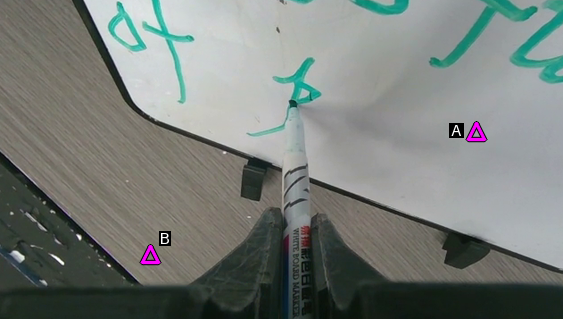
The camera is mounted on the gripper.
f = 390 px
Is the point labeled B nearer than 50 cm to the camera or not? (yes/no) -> Yes
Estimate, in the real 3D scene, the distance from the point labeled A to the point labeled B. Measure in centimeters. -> 24.8 cm
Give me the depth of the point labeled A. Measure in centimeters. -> 14.6 cm
